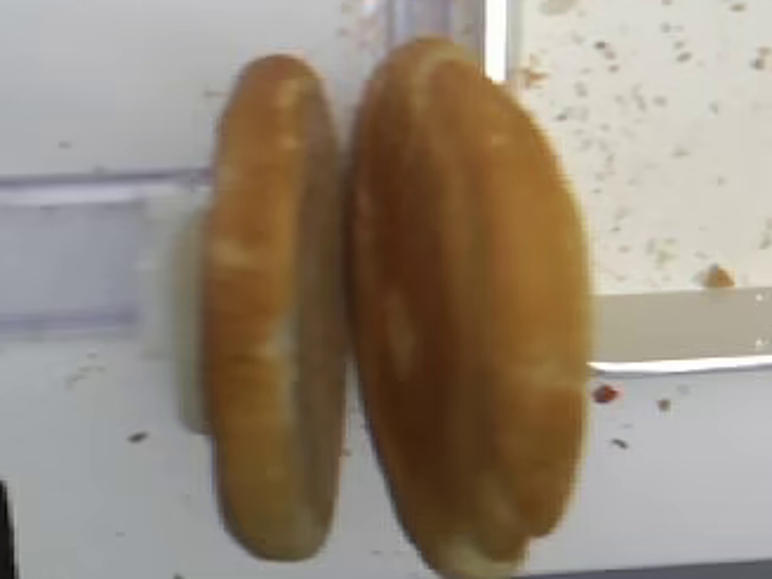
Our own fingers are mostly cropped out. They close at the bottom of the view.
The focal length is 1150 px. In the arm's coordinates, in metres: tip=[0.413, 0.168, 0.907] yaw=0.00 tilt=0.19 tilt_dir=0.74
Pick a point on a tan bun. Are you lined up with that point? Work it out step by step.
Tan bun: at (467, 238)
Going straight down, the gripper lands at: (353, 337)
Gap right in the picture ≈ 0.013 m
Gap up in the picture ≈ 0.024 m
Picture right, in the arm's axes = (cos(yaw), sin(yaw)) = (cos(0.00), sin(0.00)) = (1.000, 0.000)
Picture up, in the arm's axes = (-sin(yaw), cos(yaw)) = (0.000, 1.000)
Move = gap right · picture right + gap up · picture up = 0.013 · (1.000, 0.000) + 0.024 · (0.000, 1.000) = (0.013, 0.024) m
New position = tip + move = (0.413, 0.168) + (0.013, 0.024) = (0.426, 0.192) m
Distance to move = √(0.013² + 0.024²) = 0.027 m
Lined up (within 0.02 m)? 0.027 ≥ 0.02, so no
